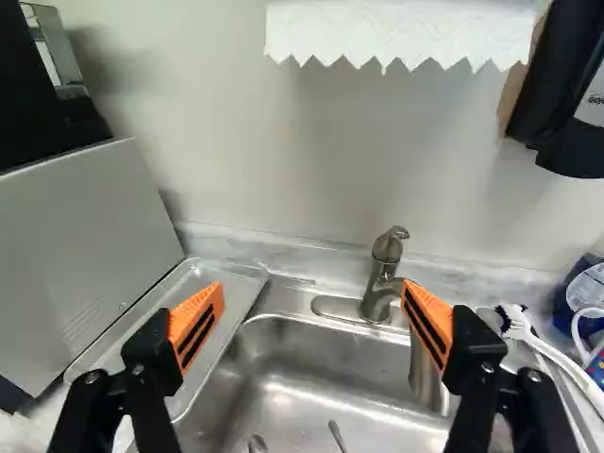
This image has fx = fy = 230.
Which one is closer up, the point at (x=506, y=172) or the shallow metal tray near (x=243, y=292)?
The point at (x=506, y=172)
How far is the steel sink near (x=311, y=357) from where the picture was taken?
19.5 inches
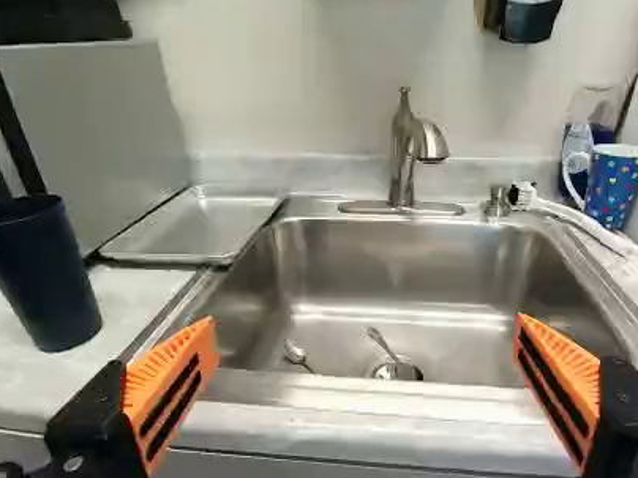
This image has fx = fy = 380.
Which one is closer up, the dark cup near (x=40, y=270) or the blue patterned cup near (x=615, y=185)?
The dark cup
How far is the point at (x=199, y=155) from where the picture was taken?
35.4 inches
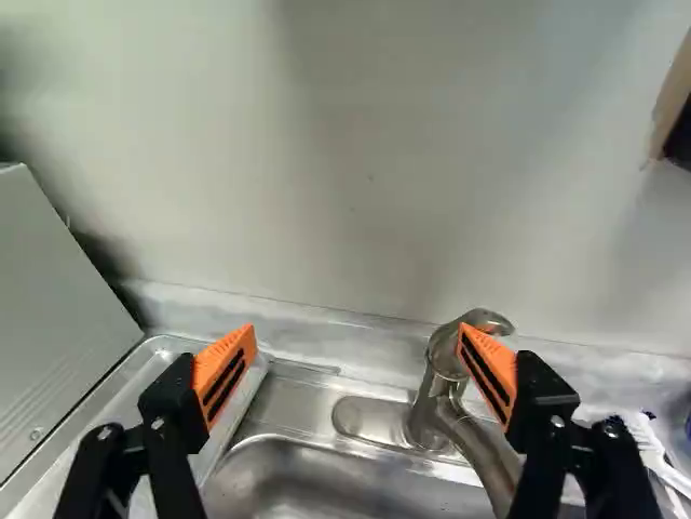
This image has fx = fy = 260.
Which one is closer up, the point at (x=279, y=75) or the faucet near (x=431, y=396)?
The point at (x=279, y=75)
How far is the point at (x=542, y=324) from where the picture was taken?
13.4 inches
